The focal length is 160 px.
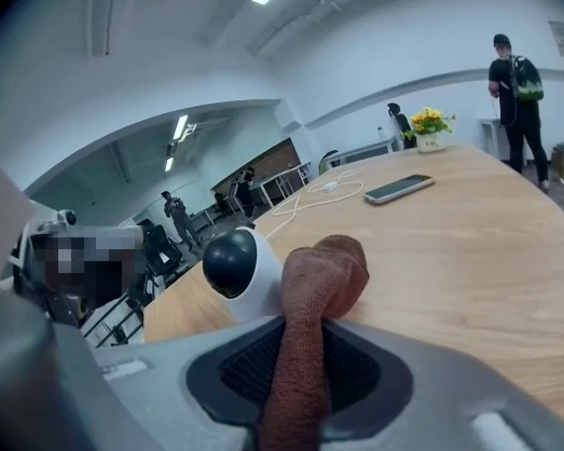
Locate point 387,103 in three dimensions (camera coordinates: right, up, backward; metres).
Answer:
(1.624, 2.026, -1.960)

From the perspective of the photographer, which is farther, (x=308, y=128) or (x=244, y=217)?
(x=244, y=217)

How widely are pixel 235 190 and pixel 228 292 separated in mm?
4298

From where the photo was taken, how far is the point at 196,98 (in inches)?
69.59

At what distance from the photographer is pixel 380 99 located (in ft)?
6.58

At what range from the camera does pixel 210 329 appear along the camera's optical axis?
0.20 meters

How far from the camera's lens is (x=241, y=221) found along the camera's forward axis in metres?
4.59

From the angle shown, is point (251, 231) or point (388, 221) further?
point (388, 221)

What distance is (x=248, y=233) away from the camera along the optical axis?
5.56 inches

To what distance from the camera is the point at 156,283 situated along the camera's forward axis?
280.6cm

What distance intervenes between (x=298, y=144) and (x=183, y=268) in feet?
11.13

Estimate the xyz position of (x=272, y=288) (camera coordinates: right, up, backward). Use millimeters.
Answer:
(-9, -54, -135)

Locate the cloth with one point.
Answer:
(317,304)

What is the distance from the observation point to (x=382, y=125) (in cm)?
222.2

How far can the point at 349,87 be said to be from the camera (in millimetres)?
2133

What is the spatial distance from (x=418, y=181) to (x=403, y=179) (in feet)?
0.17

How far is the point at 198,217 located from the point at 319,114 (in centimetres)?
547.1
